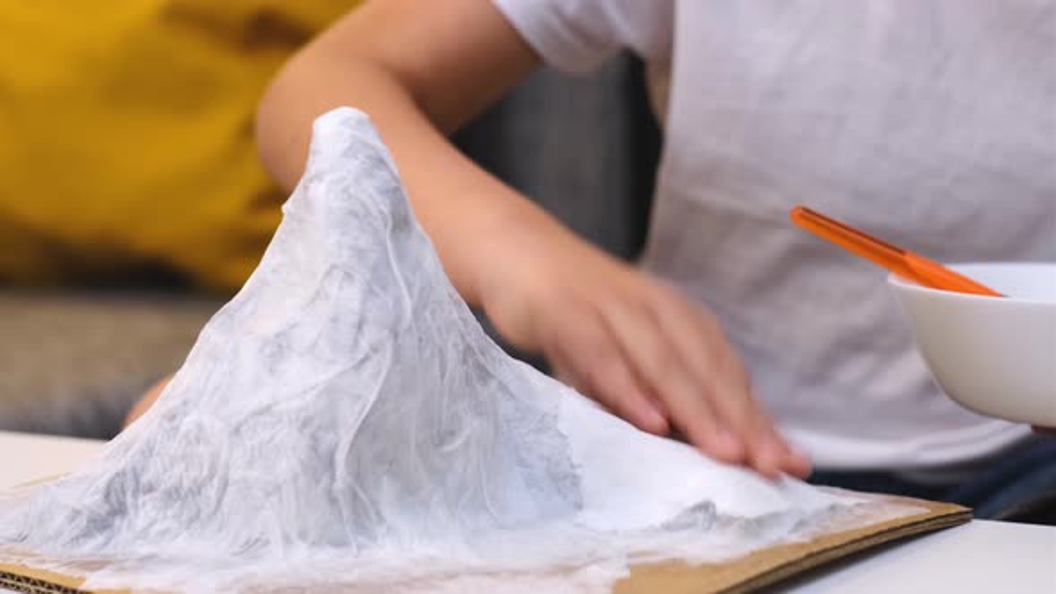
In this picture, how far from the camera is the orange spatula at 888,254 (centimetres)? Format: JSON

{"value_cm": 98.2}

